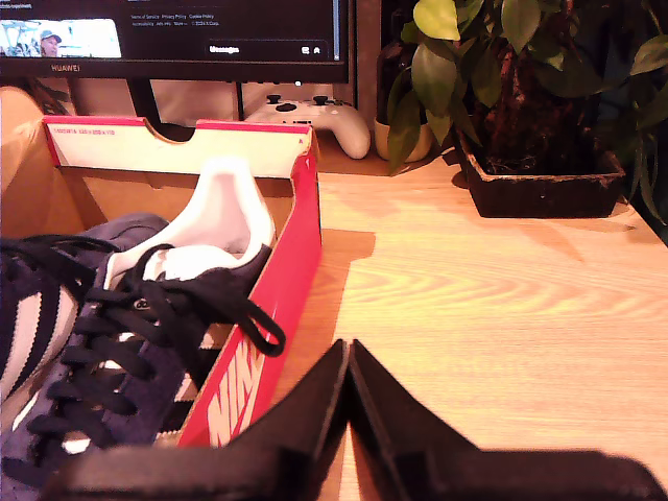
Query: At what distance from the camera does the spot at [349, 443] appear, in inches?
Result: approximately 9.9 in
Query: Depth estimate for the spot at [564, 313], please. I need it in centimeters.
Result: approximately 32.4 cm
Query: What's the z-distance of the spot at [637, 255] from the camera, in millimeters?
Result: approximately 377 mm
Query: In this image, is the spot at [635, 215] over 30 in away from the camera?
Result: no
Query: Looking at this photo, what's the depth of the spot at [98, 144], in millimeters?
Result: approximately 360 mm
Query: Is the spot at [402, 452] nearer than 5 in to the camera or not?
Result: yes
